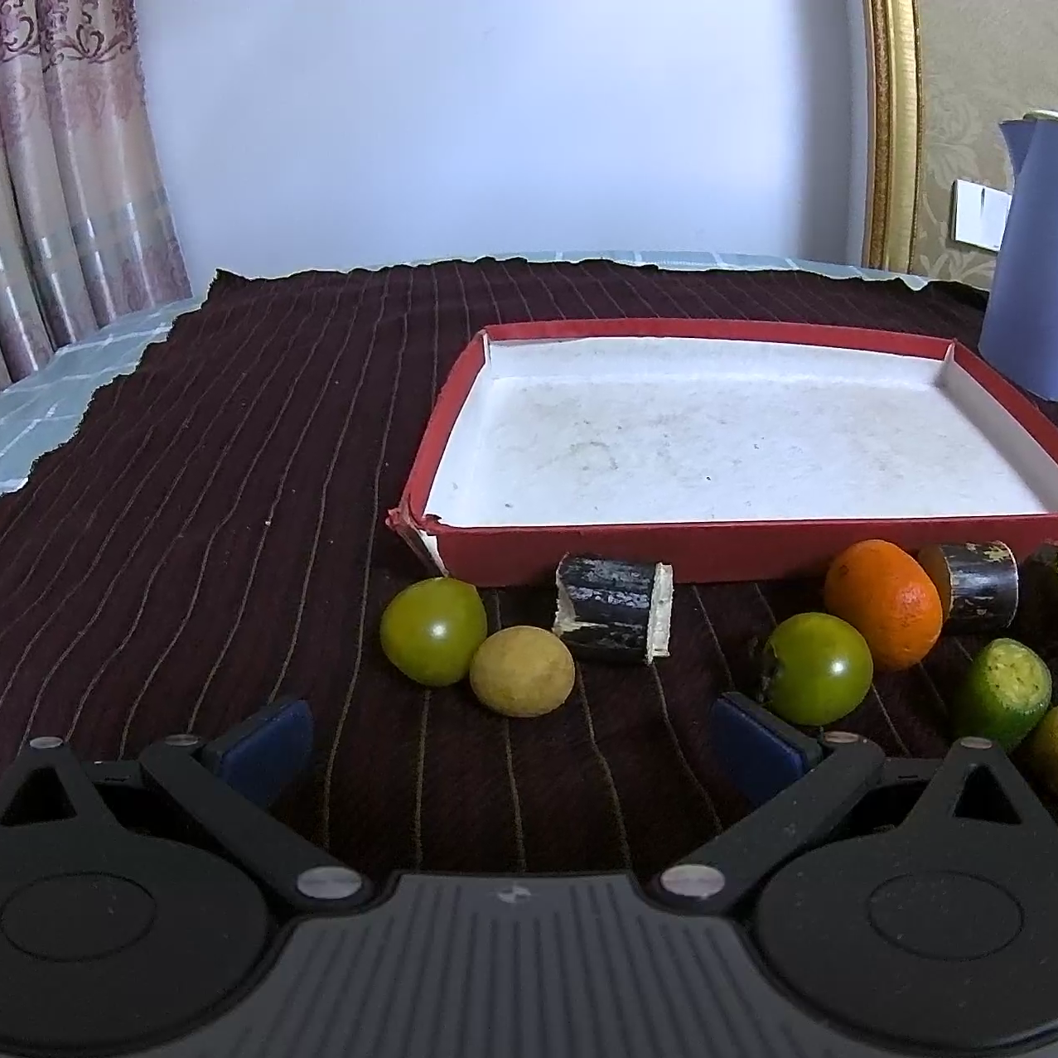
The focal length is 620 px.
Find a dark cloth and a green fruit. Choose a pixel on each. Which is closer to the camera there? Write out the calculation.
Dark cloth: at (203, 555), depth ≈ 25.4 cm
Green fruit: at (433, 626), depth ≈ 18.2 cm
Comparison: 18.2 < 25.4
Closer: green fruit
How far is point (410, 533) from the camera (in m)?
0.21
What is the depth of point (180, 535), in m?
0.27
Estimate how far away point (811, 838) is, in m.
0.07
